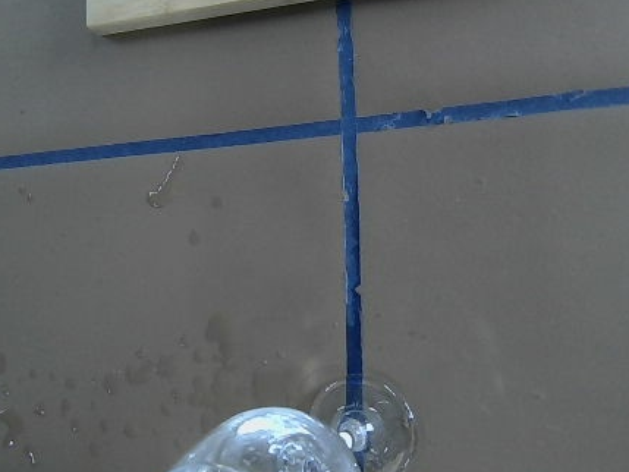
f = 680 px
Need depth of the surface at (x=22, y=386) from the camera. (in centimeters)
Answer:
About 50.6 cm.
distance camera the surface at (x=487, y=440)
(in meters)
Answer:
About 0.393 m.
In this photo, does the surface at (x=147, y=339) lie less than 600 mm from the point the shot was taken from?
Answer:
Yes.
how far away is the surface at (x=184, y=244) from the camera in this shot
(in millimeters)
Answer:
About 466 mm.
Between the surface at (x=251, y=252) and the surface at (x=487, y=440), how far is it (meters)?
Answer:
About 0.186 m.
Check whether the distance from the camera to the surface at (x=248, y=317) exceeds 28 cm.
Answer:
Yes.
